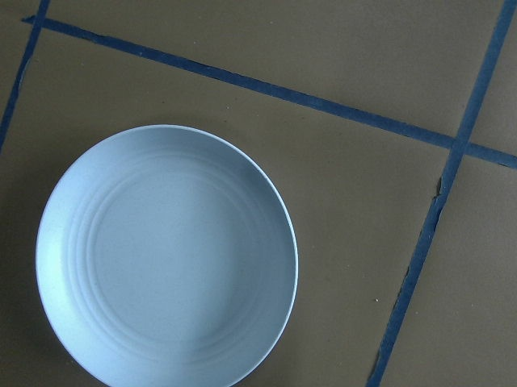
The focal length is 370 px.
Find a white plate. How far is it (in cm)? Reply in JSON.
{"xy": [167, 258], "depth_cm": 32.6}
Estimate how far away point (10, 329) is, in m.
0.350
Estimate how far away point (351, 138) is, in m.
0.312
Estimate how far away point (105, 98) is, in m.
0.343
